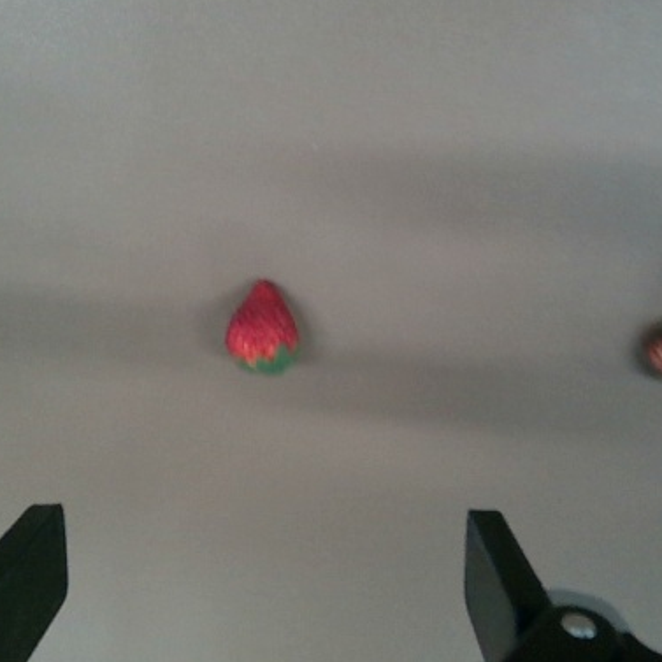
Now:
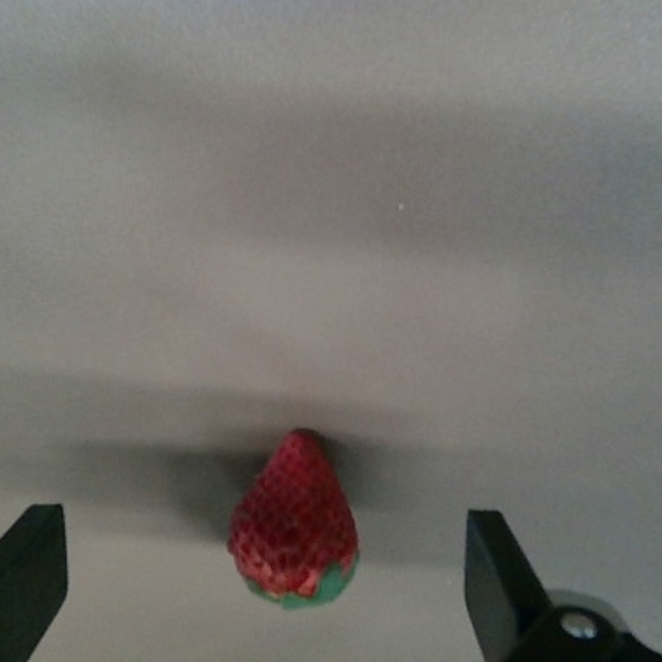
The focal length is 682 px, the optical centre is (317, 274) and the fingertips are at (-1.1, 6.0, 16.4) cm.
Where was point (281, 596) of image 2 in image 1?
[255, 362]
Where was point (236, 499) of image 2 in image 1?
[225, 326]
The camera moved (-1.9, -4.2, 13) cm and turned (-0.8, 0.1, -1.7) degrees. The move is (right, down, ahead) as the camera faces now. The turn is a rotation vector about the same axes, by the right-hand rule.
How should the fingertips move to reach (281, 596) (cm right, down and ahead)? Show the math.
Match in image 1: (255, 362)
Lens distortion: small
Corrected for the turn = (255, 362) rotated by (0.8, -0.1, 1.7) degrees = (251, 350)
Disparity in y = 350 - 596 = -246 px
Pixels from centre = 350 - 274 = 76 px
Depth = (focal length * move down - pixels from centre * move ahead) / disparity = (682 * (-4.2) - 76 * 13) / (-246) = (-2864.4 - 988) / (-246) = -3852.4 / (-246) = 15.7 cm
Right of the camera = (x - centre x) * depth / focal length = (281 - 317) * 15.7 / 682 = -0.8 cm
Down from the camera = (y - centre y) * depth / focal length = (596 - 274) * 15.7 / 682 = 7.4 cm
From the fingertips = (right, down, depth) - fingertips = (-0.8, 7.4, 15.7) - (-1.1, 6.0, 16.4) = (0.3, 1.4, -0.7) cm
Is that point where the fingertips would close? maybe
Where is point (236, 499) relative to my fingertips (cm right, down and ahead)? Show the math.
Match in image 1: (225, 326)
Lens distortion: small
Corrected for the turn = (225, 326) rotated by (0.8, -0.1, 1.7) degrees = (223, 314)
Disparity in y = 314 - 499 = -185 px
Pixels from centre = 314 - 274 = 40 px
Depth = (focal length * move down - pixels from centre * move ahead) / disparity = (682 * (-4.2) - 40 * 13) / (-185) = (-2864.4 - 520) / (-185) = -3384.4 / (-185) = 18.3 cm
Right of the camera = (x - centre x) * depth / focal length = (236 - 317) * 18.3 / 682 = -2.2 cm
Down from the camera = (y - centre y) * depth / focal length = (499 - 274) * 18.3 / 682 = 6.0 cm
From the fingertips = (right, down, depth) - fingertips = (-2.2, 6.0, 18.3) - (-1.1, 6.0, 16.4) = (-1.1, 0.0, 1.9) cm
Is that point where the fingertips would close? no
